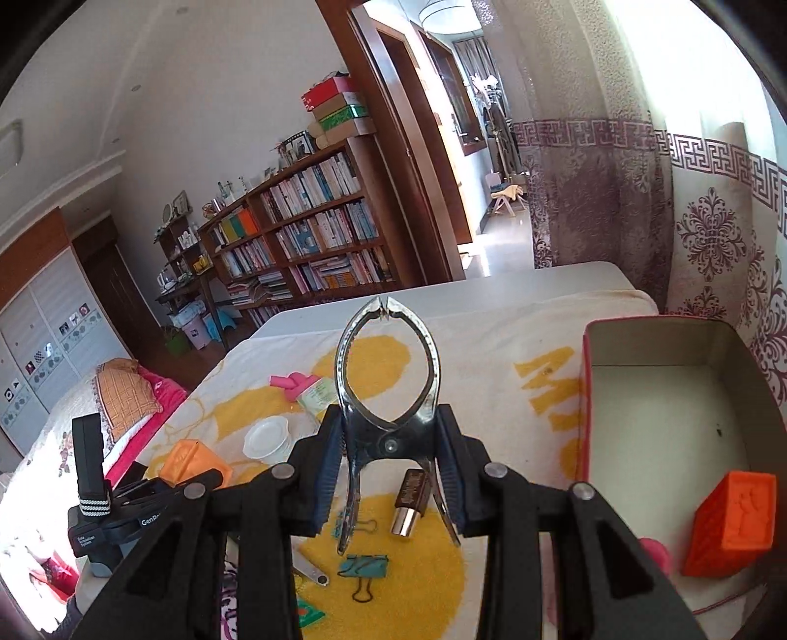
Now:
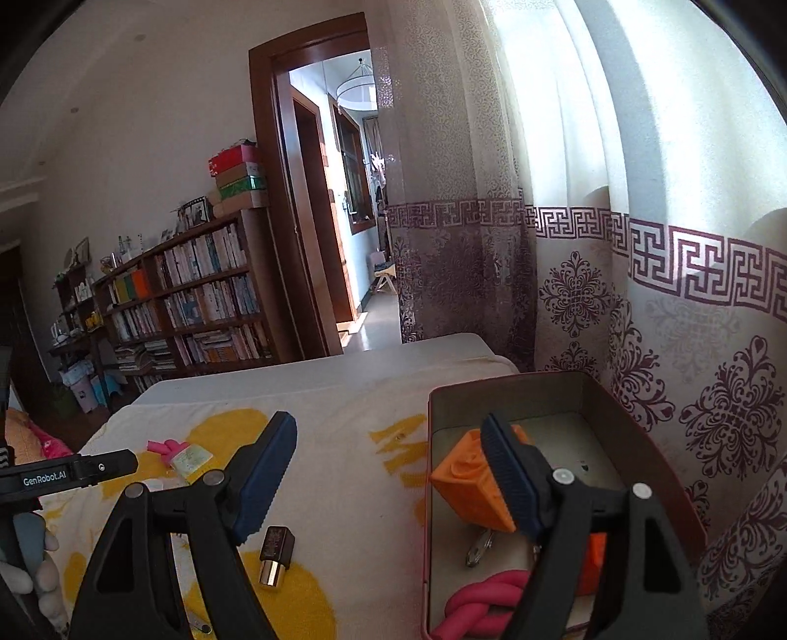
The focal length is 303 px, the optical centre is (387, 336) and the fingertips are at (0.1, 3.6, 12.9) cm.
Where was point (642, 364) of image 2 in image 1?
[784, 331]
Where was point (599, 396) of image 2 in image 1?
[741, 356]
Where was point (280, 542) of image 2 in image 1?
[419, 487]
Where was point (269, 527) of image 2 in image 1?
[408, 470]
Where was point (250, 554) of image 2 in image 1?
[385, 498]
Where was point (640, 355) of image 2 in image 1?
[784, 321]
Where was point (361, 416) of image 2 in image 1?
[506, 345]
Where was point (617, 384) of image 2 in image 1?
[759, 346]
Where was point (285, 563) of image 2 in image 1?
[421, 511]
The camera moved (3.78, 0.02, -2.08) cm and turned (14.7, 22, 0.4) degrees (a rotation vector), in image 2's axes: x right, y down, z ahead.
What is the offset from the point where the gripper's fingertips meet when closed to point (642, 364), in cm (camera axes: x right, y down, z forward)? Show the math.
In image 1: (784, 331)
Lens distortion: too large to triangulate
Depth by eye ≈ 17.8 cm
Right of the camera ≈ 20.5 cm
Down from the camera ≈ 2.3 cm
Offset = (right, down, depth) − fingertips = (20.5, 2.3, 17.8) − (0.1, 3.6, 12.9) = (20.4, -1.3, 4.9) cm
Between the fingers? no
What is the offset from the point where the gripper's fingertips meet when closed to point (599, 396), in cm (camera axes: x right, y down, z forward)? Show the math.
In image 1: (741, 356)
Lens distortion: too large to triangulate
Depth by eye ≈ 24.0 cm
Right of the camera ≈ 21.0 cm
Down from the camera ≈ 5.9 cm
Offset = (right, down, depth) − fingertips = (21.0, 5.9, 24.0) − (0.1, 3.6, 12.9) = (20.9, 2.3, 11.1) cm
Between the fingers? no
